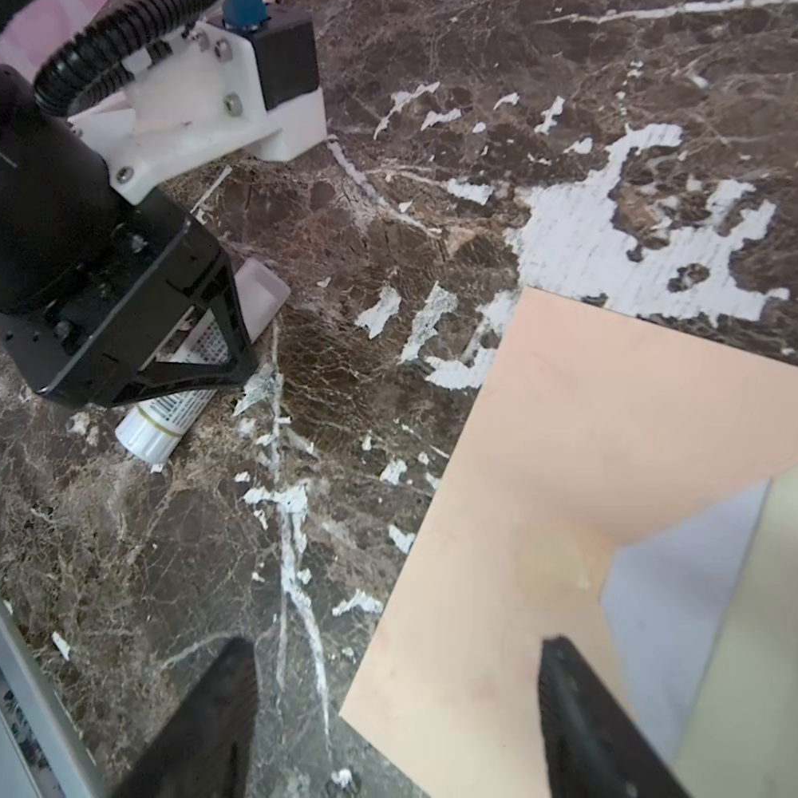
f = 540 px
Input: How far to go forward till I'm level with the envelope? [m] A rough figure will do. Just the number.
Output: 0.09
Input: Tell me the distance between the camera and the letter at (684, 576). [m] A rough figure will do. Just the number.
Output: 0.16
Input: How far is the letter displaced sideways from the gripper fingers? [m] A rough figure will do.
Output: 0.09 right
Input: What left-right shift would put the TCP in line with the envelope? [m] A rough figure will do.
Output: 0.07 right
